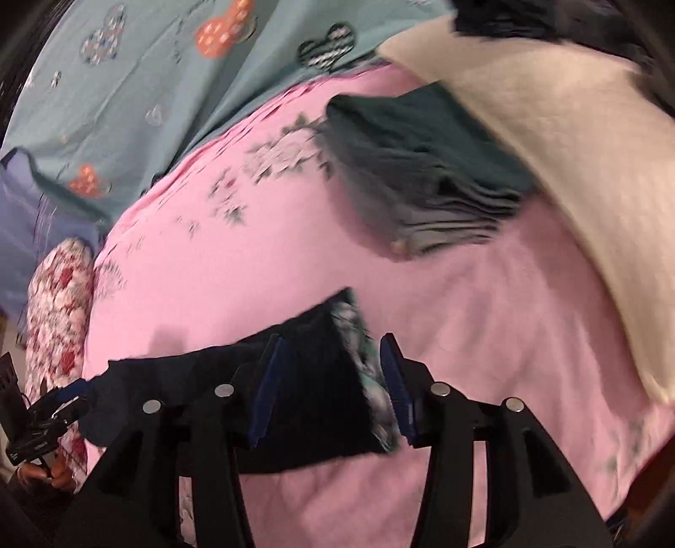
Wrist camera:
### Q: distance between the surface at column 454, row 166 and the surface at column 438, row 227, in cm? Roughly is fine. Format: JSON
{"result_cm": 6}

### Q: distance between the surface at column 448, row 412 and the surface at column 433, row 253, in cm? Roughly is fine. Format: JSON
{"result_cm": 18}

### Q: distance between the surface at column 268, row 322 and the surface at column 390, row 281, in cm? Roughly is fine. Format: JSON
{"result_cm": 13}

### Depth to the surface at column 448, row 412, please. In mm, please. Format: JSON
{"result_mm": 65}

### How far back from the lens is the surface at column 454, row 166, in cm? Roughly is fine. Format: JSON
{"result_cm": 17}

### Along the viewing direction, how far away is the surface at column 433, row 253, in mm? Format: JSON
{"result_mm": 224}

